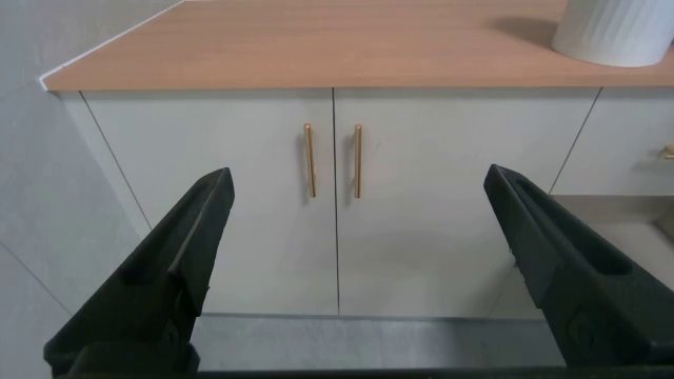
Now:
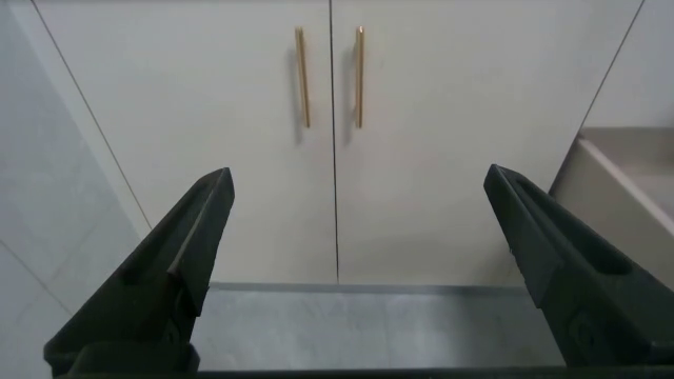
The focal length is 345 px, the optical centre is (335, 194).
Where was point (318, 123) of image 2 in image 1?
[322, 191]
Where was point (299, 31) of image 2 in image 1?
[307, 127]
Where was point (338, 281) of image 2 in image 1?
[339, 312]
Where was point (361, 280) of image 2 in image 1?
[360, 311]
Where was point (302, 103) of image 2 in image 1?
[309, 178]
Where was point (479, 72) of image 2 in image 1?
[461, 153]
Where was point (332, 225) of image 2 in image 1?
[333, 267]
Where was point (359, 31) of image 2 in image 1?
[357, 127]
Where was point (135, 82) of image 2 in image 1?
[164, 157]
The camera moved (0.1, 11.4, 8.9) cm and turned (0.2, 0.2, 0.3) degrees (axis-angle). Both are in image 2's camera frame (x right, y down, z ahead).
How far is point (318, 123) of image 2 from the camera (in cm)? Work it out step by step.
Match in image 1: (322, 191)
Lens distortion: small
Without the rotation = (322, 191) rotated by (-0.2, -0.2, -0.3) degrees = (321, 192)
Disparity in y = 192 - 123 = 69 px
Pixels from centre = 192 - 194 = -2 px
Depth = (focal length · move down - pixels from centre · move ahead) / disparity = (345 · 11.4 - (-2) · 8.9) / 69 = (3933 - (-17.8)) / 69 = 3950.8 / 69 = 57.3 cm
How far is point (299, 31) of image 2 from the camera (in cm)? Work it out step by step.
Match in image 1: (307, 127)
Lens distortion: small
Without the rotation = (307, 127) rotated by (-0.2, -0.2, -0.3) degrees = (305, 128)
Disparity in y = 128 - 31 = 97 px
Pixels from centre = 128 - 194 = -66 px
Depth = (focal length · move down - pixels from centre · move ahead) / disparity = (345 · 11.4 - (-66) · 8.9) / 97 = (3933 - (-587.4)) / 97 = 4520.4 / 97 = 46.6 cm
